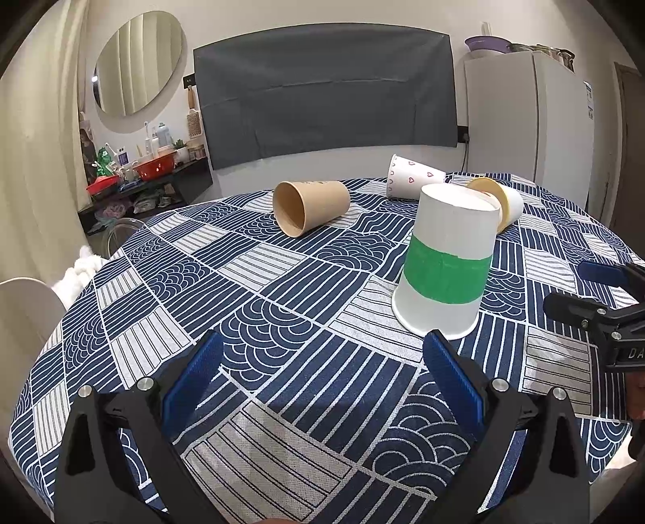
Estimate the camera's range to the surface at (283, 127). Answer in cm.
Estimated at 91.5 centimeters.
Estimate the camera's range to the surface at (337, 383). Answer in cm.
Estimated at 13.7 centimeters.
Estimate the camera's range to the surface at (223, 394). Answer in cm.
Estimated at 13.4 centimeters.
